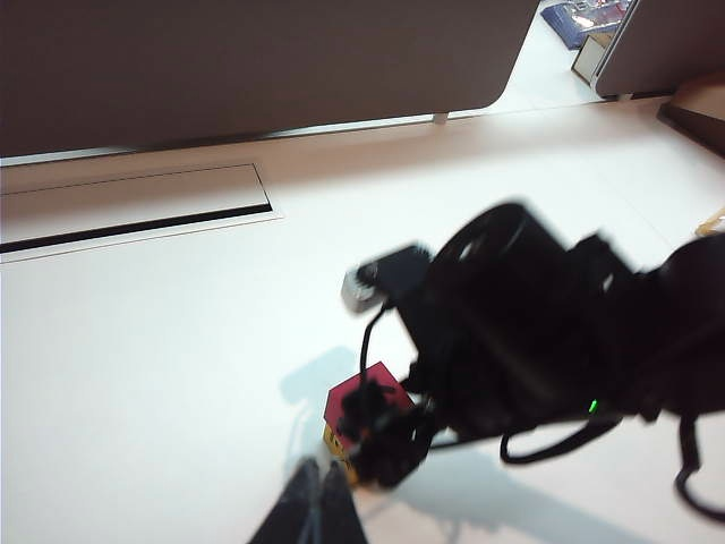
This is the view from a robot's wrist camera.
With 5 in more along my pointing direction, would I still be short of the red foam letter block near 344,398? Yes.
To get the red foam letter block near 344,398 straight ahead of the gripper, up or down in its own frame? Down.
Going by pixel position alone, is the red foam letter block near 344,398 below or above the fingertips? Above.
